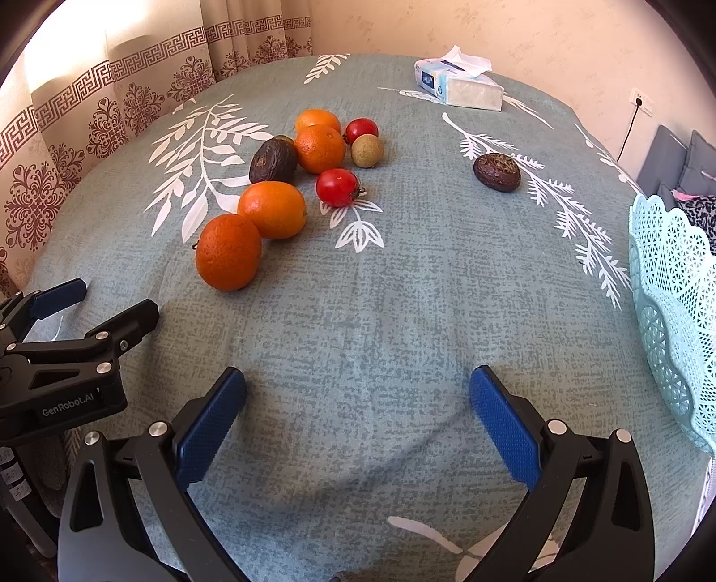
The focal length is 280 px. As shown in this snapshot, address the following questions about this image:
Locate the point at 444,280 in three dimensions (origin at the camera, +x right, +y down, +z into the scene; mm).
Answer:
(47, -7, 140)

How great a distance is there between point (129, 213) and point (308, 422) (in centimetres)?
25.5

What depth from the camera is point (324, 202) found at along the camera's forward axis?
17.2 centimetres

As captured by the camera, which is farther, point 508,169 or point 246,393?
point 508,169

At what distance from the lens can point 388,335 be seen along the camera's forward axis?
122 millimetres

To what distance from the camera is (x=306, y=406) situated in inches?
4.12

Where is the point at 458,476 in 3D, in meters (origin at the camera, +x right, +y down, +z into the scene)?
(0.040, 0.071, 0.085)

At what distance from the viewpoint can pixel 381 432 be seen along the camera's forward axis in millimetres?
97

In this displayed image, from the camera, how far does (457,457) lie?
0.09 metres

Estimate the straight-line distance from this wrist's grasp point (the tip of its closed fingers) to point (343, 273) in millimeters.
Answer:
50

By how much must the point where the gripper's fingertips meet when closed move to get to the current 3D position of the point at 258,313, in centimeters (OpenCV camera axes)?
(-4.8, -2.7, 0.1)

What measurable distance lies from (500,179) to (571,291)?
0.324 ft

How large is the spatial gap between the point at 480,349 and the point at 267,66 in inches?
26.11

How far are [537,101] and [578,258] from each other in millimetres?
427

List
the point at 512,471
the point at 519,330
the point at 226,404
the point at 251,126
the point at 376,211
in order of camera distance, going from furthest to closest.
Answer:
1. the point at 251,126
2. the point at 376,211
3. the point at 519,330
4. the point at 226,404
5. the point at 512,471

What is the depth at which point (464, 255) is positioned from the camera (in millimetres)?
149

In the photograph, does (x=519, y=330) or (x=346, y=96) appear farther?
(x=346, y=96)

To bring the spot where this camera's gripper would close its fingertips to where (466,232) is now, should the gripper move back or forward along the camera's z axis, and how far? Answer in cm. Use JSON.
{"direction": "forward", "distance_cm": 3.1}

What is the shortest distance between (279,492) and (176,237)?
0.17 metres

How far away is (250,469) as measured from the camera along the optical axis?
8.9 centimetres

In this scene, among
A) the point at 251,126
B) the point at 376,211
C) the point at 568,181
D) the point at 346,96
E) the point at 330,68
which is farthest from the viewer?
the point at 330,68

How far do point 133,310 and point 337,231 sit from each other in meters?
0.13

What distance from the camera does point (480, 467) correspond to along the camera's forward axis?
0.279 feet

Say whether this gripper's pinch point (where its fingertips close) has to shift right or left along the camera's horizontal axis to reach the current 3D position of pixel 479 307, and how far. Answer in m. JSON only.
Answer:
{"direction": "right", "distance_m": 0.063}

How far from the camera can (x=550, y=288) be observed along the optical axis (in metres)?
0.13

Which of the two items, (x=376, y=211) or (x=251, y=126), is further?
(x=251, y=126)

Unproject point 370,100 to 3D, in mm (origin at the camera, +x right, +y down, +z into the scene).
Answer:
(20, -247, 289)
